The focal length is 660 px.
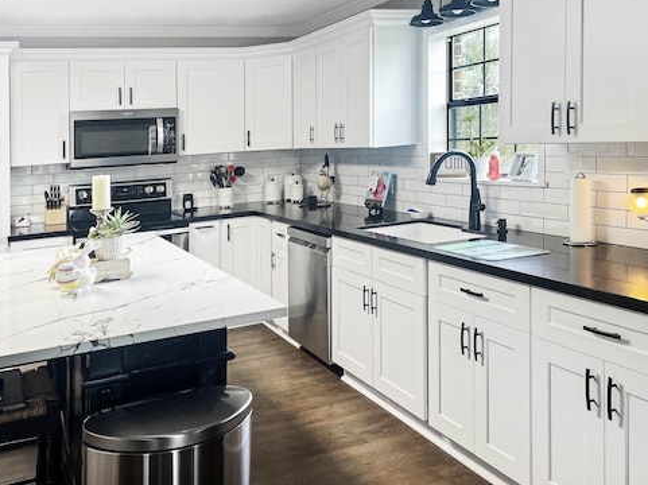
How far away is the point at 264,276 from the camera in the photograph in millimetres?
5042

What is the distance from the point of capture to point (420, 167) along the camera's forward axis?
14.2ft

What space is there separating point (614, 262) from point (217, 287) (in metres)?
1.58

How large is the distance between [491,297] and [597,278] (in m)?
0.45

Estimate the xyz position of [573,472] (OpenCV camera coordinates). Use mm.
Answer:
(889, 820, 2407)

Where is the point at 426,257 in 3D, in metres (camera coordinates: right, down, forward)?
(0.48, 0.07, 3.11)

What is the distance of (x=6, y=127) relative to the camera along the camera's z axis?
14.2 feet

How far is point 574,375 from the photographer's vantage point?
2.36 m

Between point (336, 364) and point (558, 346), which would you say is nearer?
point (558, 346)

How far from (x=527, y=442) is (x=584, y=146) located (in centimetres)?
141

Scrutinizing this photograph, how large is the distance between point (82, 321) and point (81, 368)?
0.56 feet

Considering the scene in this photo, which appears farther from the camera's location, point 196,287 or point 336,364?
point 336,364

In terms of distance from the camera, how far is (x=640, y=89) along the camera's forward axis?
2497mm

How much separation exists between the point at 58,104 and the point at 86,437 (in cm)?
355

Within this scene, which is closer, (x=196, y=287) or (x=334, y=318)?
(x=196, y=287)

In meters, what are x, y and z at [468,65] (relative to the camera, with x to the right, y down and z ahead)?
(0.88, -1.09, 4.04)

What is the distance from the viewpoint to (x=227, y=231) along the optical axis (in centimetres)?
515

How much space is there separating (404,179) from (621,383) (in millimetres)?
2511

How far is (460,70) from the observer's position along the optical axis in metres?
4.14

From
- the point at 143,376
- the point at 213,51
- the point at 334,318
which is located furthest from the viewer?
the point at 213,51

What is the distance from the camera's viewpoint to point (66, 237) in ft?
15.3

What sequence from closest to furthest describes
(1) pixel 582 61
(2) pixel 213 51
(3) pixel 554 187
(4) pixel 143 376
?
(4) pixel 143 376 → (1) pixel 582 61 → (3) pixel 554 187 → (2) pixel 213 51

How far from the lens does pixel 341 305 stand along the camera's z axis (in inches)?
157
